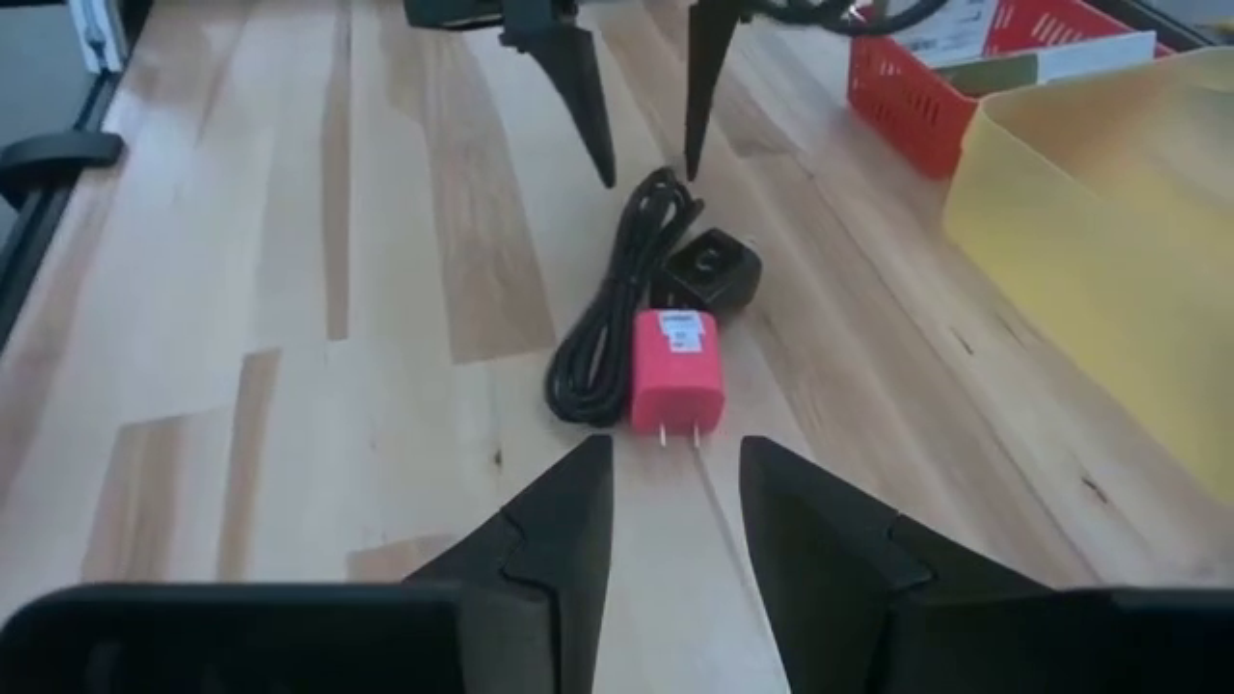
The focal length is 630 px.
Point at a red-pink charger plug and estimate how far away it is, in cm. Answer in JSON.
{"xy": [677, 371], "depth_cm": 22.9}
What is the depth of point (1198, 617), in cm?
3.5
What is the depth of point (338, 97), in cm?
39.6
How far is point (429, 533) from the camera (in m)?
0.223
